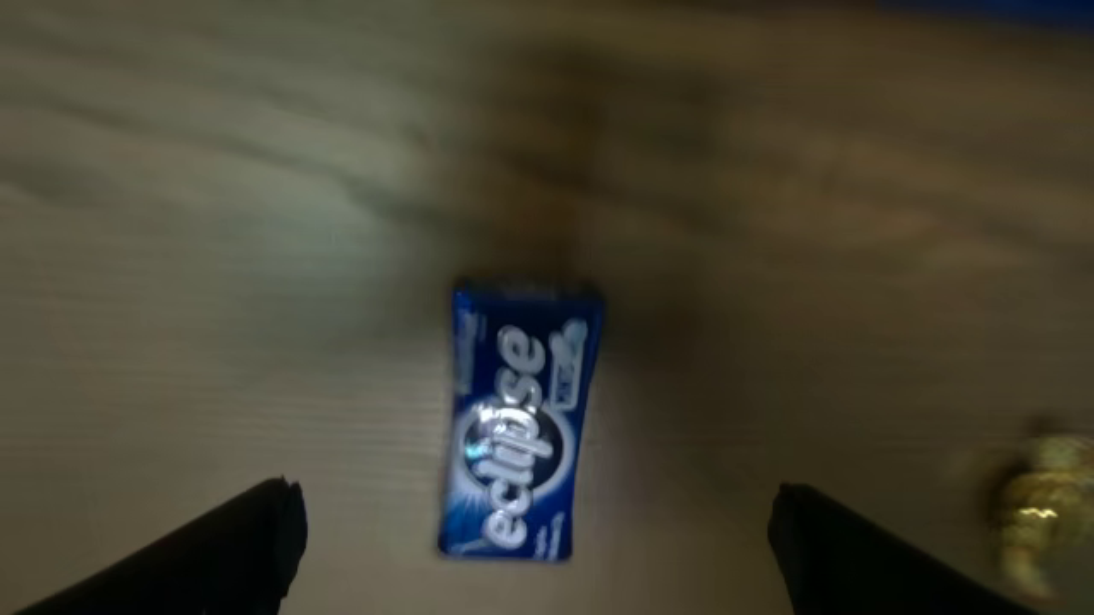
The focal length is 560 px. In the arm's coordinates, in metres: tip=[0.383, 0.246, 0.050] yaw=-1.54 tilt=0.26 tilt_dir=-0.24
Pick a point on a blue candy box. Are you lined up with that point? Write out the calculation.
Blue candy box: at (518, 419)
Going straight down, the gripper lands at: (536, 397)
Error right in the picture ≈ -0.004 m
Error up in the picture ≈ -0.006 m
Picture right, in the arm's axes = (cos(yaw), sin(yaw)) = (cos(-1.54), sin(-1.54)) = (0.031, -1.000)
Picture up, in the arm's axes = (-sin(yaw), cos(yaw)) = (1.000, 0.031)
Move = error right × picture right + error up × picture up = -0.004 × (0.031, -1.000) + (-0.006) × (1.000, 0.031) = (-0.006, 0.004) m
Target = tip + move = (0.383, 0.246) + (-0.006, 0.004) = (0.377, 0.250) m
Length of the move = √((-0.006)² + 0.004²) = 0.007 m
Lined up (within 0.02 m)? 0.007 < 0.02, so yes
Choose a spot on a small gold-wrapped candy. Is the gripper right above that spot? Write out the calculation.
Small gold-wrapped candy: at (1043, 487)
Going straight down, the gripper lands at: (536, 397)
Error right in the picture ≈ 0.163 m
Error up in the picture ≈ -0.040 m
Picture right, in the arm's axes = (cos(yaw), sin(yaw)) = (cos(-1.54), sin(-1.54)) = (0.031, -1.000)
Picture up, in the arm's axes = (-sin(yaw), cos(yaw)) = (1.000, 0.031)
Move = error right × picture right + error up × picture up = 0.163 × (0.031, -1.000) + (-0.040) × (1.000, 0.031) = (-0.035, -0.164) m
Target = tip + move = (0.383, 0.246) + (-0.035, -0.164) = (0.348, 0.082) m
Length of the move = √((-0.035)² + (-0.164)²) = 0.168 m
Lined up (within 0.02 m)? 0.168 ≥ 0.02, so no
